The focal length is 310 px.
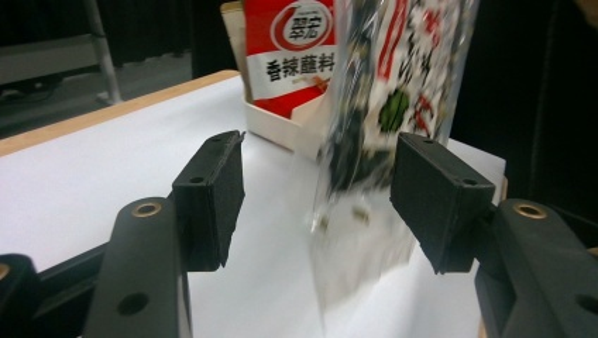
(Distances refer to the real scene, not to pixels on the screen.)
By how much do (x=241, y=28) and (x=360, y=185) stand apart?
322 millimetres

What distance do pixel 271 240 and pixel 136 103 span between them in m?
0.36

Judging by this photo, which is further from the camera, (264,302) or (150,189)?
(150,189)

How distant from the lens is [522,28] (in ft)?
1.65

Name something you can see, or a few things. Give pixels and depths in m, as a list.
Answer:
- glossy red printed box (289, 48): 0.404 m

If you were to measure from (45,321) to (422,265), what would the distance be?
0.940ft

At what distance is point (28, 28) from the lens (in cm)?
164.4

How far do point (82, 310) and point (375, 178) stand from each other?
0.426 ft

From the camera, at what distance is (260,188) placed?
14.13 inches

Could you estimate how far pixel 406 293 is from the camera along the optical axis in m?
0.26

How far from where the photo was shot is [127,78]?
6.910 feet

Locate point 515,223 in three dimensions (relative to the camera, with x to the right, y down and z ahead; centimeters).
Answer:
(4.8, 1.2, 6.8)

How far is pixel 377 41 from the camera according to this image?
15.2 cm

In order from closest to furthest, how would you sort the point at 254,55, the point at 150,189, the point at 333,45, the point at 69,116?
the point at 150,189
the point at 254,55
the point at 333,45
the point at 69,116

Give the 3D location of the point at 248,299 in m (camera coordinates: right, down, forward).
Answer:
(-0.040, 0.106, 0.248)

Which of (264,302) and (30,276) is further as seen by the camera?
(264,302)

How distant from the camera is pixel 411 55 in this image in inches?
6.83

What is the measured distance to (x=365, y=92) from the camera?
14.7cm
